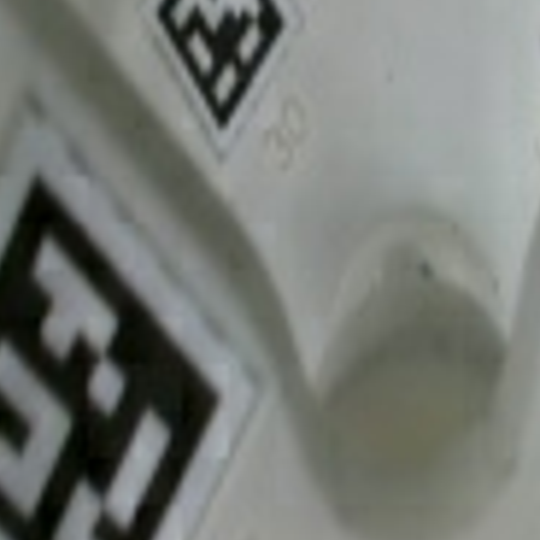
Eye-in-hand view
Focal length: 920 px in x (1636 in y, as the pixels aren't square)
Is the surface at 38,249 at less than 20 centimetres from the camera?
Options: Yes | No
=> Yes
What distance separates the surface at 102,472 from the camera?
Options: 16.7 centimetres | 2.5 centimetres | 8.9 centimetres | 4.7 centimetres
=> 8.9 centimetres
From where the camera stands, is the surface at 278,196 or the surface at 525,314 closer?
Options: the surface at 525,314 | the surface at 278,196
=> the surface at 525,314
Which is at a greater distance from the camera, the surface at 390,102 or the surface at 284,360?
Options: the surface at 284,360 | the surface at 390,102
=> the surface at 390,102
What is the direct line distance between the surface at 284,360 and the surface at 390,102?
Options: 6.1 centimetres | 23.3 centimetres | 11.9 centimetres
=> 11.9 centimetres
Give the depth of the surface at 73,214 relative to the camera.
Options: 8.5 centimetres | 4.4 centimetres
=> 8.5 centimetres
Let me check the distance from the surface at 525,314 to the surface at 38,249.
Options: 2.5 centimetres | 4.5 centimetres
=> 4.5 centimetres
